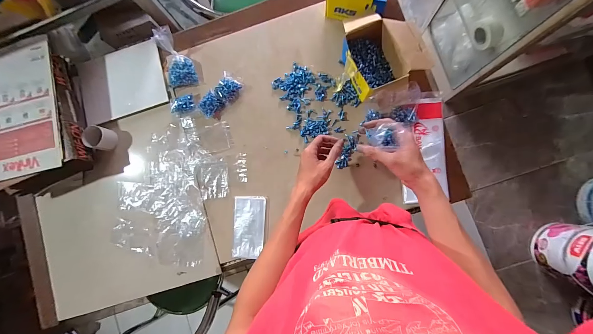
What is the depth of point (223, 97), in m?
0.696
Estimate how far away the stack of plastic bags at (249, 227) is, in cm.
68.1
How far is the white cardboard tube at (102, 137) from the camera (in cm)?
71.3
